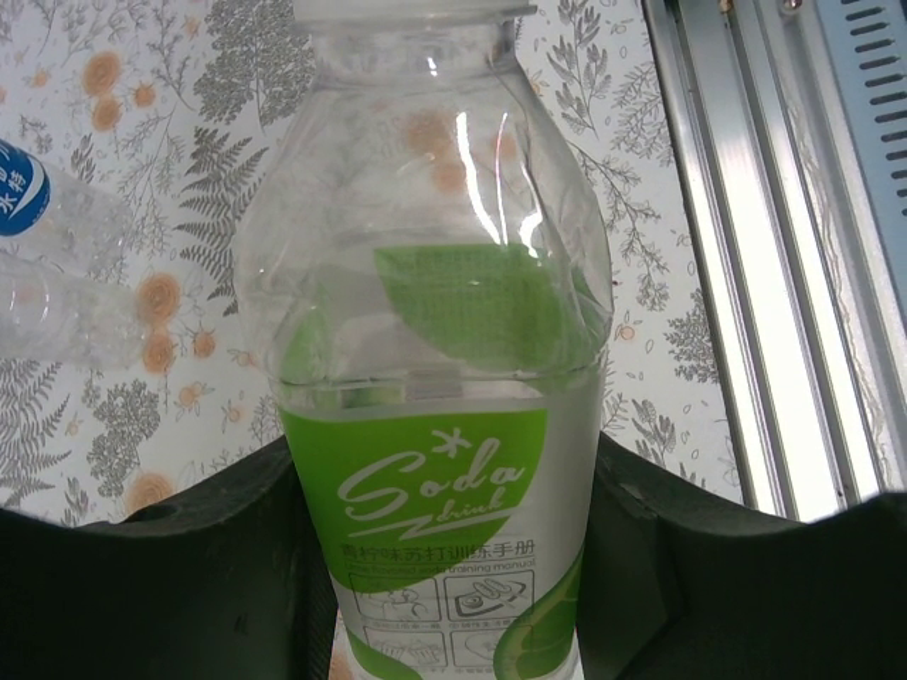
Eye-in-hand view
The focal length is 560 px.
Grasp planning: width of the green label near (414, 489), in inches?

1.4 inches.

Tell me how far it is between the bottle near (423, 265) and the green label near (414, 489). (in inches)

1.3 inches.

